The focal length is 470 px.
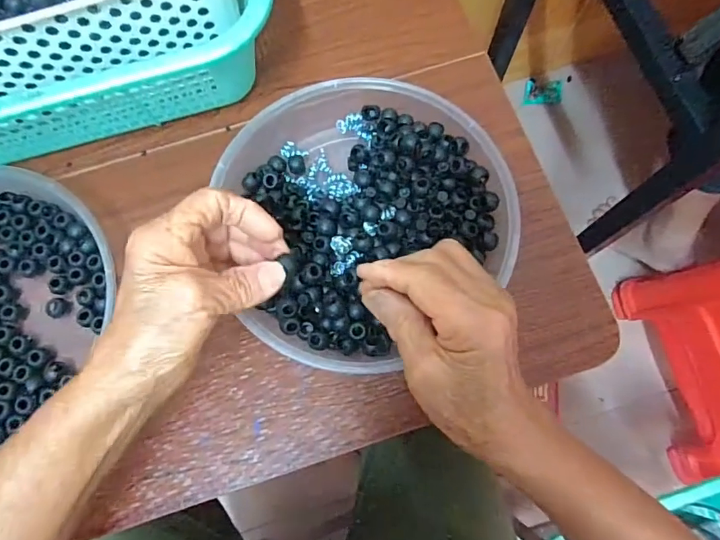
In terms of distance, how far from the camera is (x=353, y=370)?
324mm

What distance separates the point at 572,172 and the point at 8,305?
1039mm

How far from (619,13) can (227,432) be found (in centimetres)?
55.7

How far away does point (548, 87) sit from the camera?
1.045 metres

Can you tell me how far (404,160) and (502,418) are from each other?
20.7 cm

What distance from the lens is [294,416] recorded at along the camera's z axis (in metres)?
0.360

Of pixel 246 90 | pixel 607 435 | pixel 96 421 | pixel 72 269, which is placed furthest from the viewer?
pixel 607 435

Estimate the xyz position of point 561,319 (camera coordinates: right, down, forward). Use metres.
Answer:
(0.156, 0.039, 0.371)

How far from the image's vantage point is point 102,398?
228 millimetres

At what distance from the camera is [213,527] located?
515 millimetres

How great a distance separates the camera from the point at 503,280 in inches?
13.09

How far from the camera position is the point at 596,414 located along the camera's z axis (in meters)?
0.885

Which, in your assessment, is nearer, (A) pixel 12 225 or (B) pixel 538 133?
(A) pixel 12 225

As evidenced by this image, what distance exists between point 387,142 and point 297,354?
7.03 inches

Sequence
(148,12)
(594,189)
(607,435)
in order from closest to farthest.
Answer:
1. (148,12)
2. (607,435)
3. (594,189)

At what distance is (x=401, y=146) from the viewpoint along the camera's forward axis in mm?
365

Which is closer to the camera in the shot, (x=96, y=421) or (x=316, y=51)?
(x=96, y=421)

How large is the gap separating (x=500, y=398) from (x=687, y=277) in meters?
0.719

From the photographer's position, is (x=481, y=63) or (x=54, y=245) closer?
(x=54, y=245)

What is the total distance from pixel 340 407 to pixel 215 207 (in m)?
0.186

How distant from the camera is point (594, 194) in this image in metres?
1.022

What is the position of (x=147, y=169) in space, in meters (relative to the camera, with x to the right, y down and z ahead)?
(-0.187, -0.089, 0.413)

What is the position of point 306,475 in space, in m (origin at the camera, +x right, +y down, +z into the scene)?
(-0.103, 0.391, 0.903)
